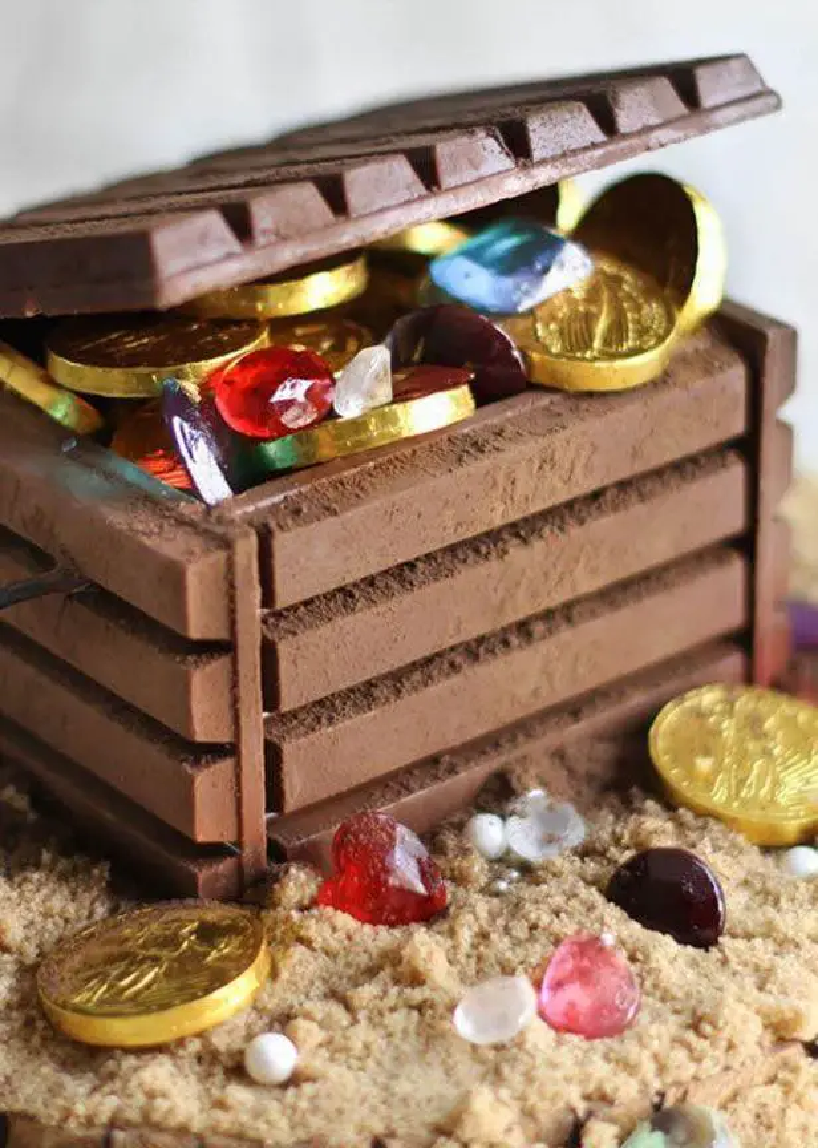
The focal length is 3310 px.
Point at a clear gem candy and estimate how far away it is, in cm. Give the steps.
Pixel: (510, 267)
Edge pixels: (430, 278), (590, 257)
Size in pixels = √((590 - 430)² + (278 - 257)²) = 161 px
Real size ≈ 2.7 cm
Distance = focal length × real size / size in pixels = 3310 × 2.7 / 161 = 55.5 cm
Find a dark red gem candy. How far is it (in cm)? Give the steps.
Pixel: (460, 348)
Edge pixels: (395, 324), (525, 374)
Size in pixels = √((525 - 395)² + (374 - 324)²) = 139 px
Real size ≈ 2.3 cm
Distance = focal length × real size / size in pixels = 3310 × 2.3 / 139 = 54.8 cm
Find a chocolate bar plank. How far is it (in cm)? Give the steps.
Pixel: (489, 472)
Edge pixels: (262, 552), (744, 384)
Size in pixels = √((744 - 262)² + (552 - 384)²) = 510 px
Real size ≈ 8.3 cm
Distance = focal length × real size / size in pixels = 3310 × 8.3 / 510 = 53.9 cm
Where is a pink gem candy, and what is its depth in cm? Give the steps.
Pixel: (588, 989)
Edge pixels: (569, 937), (608, 1035)
Size in pixels = √((608 - 569)² + (1035 - 937)²) = 105 px
Real size ≈ 1.6 cm
Distance = focal length × real size / size in pixels = 3310 × 1.6 / 105 = 50.4 cm
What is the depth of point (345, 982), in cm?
51.0
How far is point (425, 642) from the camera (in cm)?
54.1
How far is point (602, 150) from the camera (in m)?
0.542
